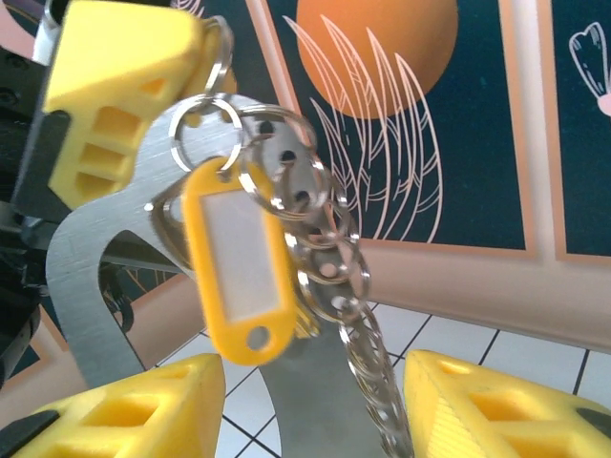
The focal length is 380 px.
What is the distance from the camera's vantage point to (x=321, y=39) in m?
0.519

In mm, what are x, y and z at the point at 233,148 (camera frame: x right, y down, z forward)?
(-16, -19, 86)

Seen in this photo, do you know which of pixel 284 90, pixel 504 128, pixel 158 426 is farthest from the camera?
pixel 284 90

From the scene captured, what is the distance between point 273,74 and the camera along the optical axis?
607 mm

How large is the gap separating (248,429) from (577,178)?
1.618ft

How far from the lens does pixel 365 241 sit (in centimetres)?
65.0

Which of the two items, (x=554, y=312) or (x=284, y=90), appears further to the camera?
(x=284, y=90)

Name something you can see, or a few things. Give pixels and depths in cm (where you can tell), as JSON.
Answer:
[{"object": "keyring", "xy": [320, 239]}, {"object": "yellow tag", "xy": [234, 253], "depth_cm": 8.5}, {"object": "key", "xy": [304, 326]}]

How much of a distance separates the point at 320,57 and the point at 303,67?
3.6 cm

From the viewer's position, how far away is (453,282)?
566mm

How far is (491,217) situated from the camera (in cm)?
47.9

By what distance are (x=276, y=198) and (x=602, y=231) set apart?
457mm

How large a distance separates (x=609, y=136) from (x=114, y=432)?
462mm

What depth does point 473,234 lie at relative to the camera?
50.8cm

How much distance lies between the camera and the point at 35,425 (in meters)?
0.061

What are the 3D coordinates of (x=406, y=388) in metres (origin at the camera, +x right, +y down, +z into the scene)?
(0.024, 0.038, 0.091)

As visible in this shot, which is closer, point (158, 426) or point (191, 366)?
point (158, 426)

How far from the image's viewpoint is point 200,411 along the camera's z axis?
7.5 centimetres
